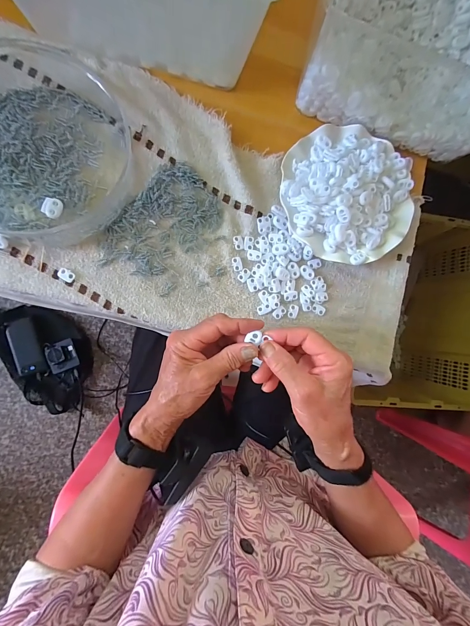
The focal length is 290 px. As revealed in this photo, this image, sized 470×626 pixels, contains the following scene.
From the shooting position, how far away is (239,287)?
377mm

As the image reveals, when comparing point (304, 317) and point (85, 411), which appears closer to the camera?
point (304, 317)

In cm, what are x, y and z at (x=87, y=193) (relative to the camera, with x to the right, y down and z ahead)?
(-17.2, -14.0, 33.8)

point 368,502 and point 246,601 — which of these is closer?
point 246,601

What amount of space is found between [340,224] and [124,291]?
11.03 inches

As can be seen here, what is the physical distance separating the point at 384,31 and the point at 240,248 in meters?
0.352

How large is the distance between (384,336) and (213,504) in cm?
30.9

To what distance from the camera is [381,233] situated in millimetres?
380

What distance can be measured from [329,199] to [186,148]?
19.5 cm

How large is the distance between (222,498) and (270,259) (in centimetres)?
29.1

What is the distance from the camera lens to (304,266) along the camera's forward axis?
38.8 centimetres

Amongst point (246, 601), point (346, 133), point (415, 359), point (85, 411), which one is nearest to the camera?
point (246, 601)

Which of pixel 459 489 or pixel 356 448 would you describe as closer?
pixel 356 448

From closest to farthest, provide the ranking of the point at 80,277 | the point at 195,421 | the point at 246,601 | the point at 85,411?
the point at 246,601 → the point at 80,277 → the point at 195,421 → the point at 85,411

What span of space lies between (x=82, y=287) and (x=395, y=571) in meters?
0.461

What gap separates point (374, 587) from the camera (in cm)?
24.4

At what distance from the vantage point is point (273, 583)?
9.27 inches

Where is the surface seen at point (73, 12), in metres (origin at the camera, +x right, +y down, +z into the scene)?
(-0.188, -0.350, 0.335)

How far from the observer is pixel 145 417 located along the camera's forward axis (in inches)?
11.22

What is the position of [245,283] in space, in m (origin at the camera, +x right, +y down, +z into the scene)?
(0.014, -0.039, 0.378)

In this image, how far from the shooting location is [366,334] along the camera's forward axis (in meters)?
0.403

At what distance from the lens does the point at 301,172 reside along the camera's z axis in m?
0.370

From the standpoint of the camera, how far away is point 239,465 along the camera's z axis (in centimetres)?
35.9
